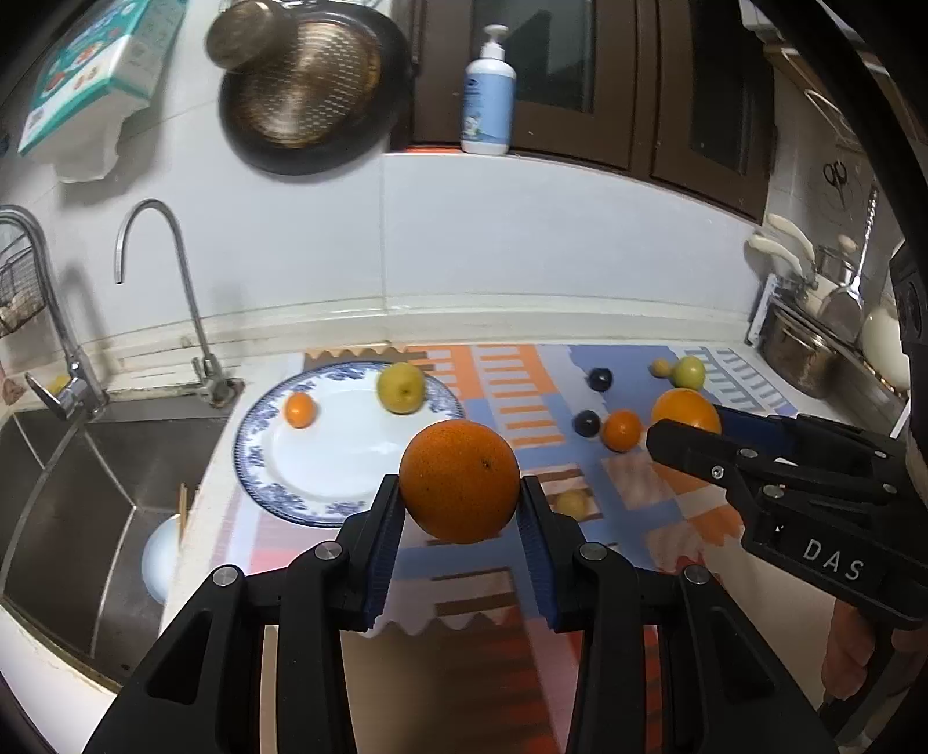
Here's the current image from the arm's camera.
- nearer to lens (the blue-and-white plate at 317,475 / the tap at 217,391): blue-and-white plate
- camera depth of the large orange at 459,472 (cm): 10
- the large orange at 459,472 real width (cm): 4
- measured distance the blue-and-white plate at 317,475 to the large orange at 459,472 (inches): 9
